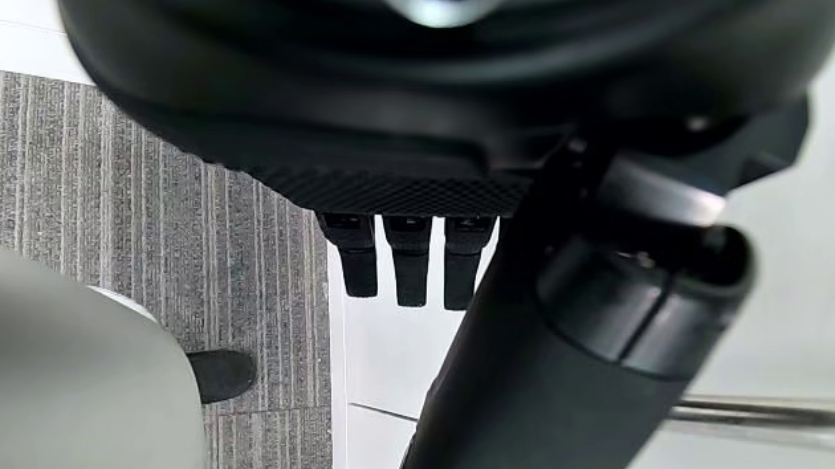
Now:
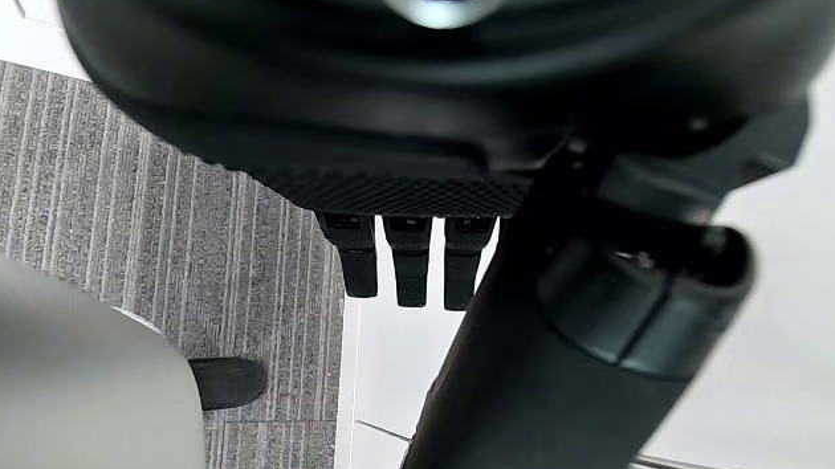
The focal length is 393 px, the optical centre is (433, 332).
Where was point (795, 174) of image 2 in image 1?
hidden
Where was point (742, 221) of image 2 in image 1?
hidden
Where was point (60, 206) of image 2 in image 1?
[26, 208]
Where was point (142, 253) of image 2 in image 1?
[115, 250]
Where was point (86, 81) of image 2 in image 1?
[40, 77]
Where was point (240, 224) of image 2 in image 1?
[213, 213]
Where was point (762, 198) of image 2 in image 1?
hidden
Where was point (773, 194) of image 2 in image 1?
hidden
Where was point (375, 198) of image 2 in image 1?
on the gripper
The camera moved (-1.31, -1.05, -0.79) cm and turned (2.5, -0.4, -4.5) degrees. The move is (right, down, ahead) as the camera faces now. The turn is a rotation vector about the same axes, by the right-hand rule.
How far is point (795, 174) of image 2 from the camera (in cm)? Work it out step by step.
Same point in image 1: hidden, so can't triangulate
Depth by eye ≈ 11.8 cm
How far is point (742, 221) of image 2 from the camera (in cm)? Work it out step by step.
Same point in image 1: hidden, so can't triangulate
Depth by eye ≈ 13.0 cm
